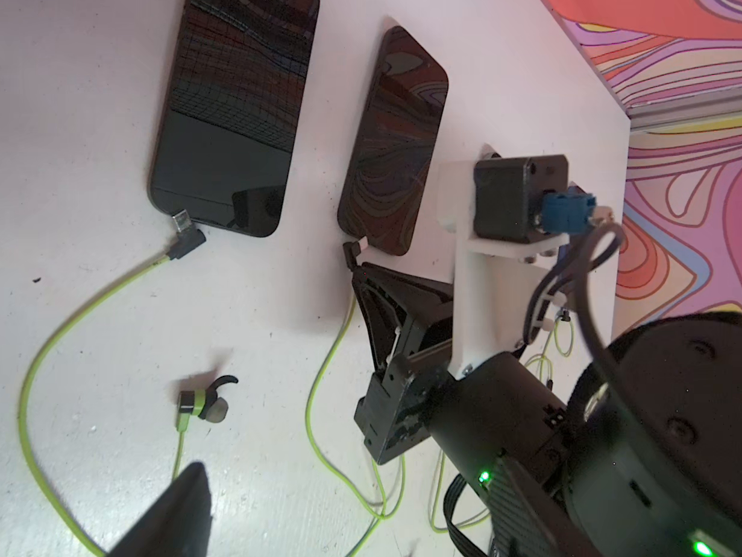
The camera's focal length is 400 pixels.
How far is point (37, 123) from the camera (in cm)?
16.6
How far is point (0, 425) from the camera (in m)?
0.16
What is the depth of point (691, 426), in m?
0.11
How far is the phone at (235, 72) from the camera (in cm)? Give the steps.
True size ≈ 7.2 cm
Opposite edges: (174, 61), (303, 86)
Size in the image = √((303 - 174)² + (86 - 61)²) = 131 px
Distance from the camera = focal length × true size / size in the image = 400 × 7.2 / 131 = 22.0 cm
